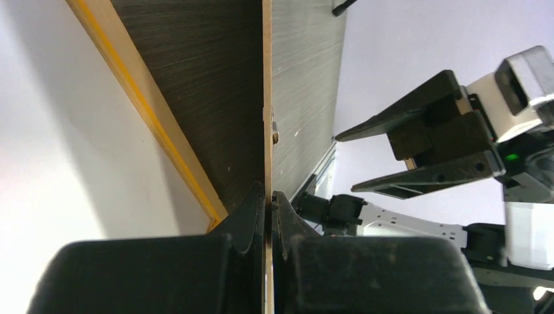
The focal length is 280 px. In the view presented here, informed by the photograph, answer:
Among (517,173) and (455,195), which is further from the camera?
(455,195)

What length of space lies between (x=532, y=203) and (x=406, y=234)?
9.27 inches

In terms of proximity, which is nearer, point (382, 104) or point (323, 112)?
point (323, 112)

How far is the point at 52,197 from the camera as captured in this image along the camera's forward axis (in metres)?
0.18

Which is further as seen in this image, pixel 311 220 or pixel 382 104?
pixel 382 104

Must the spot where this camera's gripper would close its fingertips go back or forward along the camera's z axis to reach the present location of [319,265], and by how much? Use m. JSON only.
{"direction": "back", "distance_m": 0.117}

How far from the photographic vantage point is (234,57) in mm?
317

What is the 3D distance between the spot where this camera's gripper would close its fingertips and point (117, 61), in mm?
134

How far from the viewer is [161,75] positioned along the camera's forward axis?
0.23 metres

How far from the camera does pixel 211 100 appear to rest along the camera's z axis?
0.30m

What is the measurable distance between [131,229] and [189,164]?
0.243 ft

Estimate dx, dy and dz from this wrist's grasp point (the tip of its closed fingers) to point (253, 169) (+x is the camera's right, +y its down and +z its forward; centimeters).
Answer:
(-3.2, -0.1, 27.5)

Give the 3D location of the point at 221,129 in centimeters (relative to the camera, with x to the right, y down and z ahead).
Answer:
(-6.4, -3.3, 32.6)

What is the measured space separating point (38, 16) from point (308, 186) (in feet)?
1.99

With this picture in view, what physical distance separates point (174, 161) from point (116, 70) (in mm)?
96

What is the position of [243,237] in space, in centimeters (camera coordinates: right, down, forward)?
(-0.9, 2.2, 7.9)

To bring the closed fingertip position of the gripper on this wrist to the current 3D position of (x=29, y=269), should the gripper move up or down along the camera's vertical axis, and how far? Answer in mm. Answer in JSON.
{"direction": "down", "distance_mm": 51}

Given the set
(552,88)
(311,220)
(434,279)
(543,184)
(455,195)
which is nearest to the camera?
(434,279)

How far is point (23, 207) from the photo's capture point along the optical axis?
0.16 m

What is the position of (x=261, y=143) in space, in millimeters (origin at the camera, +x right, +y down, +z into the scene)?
(-23, -21, 429)

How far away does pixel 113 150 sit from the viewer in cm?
20.7

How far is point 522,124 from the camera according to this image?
0.23 meters

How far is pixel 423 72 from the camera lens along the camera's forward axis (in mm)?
714

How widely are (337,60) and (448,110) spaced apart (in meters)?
0.47

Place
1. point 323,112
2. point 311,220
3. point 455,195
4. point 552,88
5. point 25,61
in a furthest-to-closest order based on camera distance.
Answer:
point 455,195, point 323,112, point 311,220, point 552,88, point 25,61

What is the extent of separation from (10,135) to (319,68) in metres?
0.53

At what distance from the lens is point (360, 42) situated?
74.0 cm
